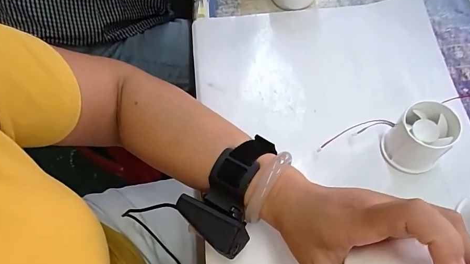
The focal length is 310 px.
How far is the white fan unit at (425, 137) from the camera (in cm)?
30.9
